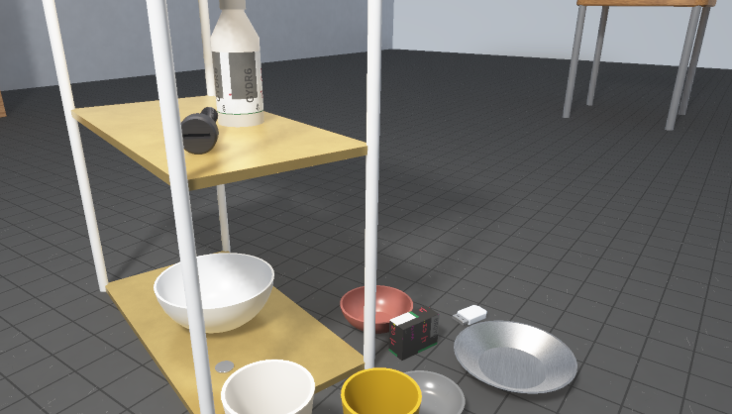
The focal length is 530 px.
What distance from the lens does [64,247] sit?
991 millimetres

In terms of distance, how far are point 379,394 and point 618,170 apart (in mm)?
1243

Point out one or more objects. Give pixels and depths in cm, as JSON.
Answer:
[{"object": "box", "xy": [413, 332], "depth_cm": 68.0}, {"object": "bowl", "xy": [219, 289], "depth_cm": 79.7}, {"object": "bolt", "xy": [200, 131], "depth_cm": 51.4}, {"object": "plug", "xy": [470, 315], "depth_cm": 76.8}]

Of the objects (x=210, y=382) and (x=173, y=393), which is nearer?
(x=210, y=382)

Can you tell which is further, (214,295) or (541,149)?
(541,149)

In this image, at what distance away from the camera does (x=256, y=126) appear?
649mm

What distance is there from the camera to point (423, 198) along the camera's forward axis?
1268 mm

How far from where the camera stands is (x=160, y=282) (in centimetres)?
73.1

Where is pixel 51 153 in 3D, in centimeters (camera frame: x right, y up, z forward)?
(-96.5, 16.5, 161.4)

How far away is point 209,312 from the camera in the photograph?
0.659m

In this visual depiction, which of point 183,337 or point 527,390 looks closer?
point 527,390

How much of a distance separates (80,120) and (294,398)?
0.470 meters

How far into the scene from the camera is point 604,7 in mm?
2354

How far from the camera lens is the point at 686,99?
227.5 cm

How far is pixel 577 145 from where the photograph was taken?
177.9 centimetres

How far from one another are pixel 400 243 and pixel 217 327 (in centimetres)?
44.1

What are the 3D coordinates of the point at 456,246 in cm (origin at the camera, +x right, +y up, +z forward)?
(17.3, -7.5, 101.8)

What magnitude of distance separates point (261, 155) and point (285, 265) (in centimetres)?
43.8
